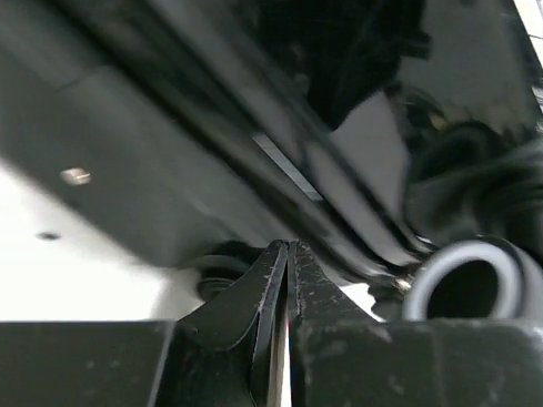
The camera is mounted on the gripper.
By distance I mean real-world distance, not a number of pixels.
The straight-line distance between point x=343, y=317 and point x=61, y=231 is 19.4 cm.
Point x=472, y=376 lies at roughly 3.1 cm from the camera.
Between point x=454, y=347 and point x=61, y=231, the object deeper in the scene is point x=61, y=231.
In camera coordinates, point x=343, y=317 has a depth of 8.1 cm.
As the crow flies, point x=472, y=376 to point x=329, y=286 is 6.9 cm.
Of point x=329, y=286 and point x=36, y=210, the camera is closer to point x=329, y=286.
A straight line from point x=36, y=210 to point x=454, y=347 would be 23.2 cm long.
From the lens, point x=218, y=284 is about 28.3 cm away.
